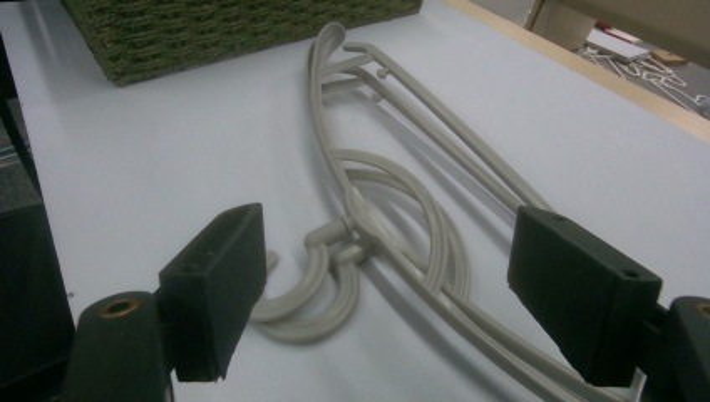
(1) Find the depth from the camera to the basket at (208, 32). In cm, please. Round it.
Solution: 34 cm.
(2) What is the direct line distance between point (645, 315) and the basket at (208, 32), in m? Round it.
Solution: 0.37 m.
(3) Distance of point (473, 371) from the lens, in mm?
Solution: 188 mm.
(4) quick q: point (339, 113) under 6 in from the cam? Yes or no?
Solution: No.
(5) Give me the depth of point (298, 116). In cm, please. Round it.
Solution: 32 cm.
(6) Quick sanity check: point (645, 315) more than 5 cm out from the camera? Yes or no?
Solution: Yes.
